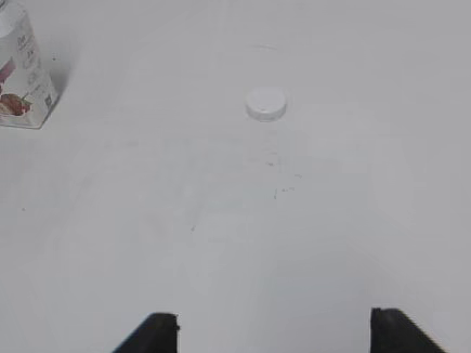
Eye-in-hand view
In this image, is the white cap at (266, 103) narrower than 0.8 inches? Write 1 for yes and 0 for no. 0
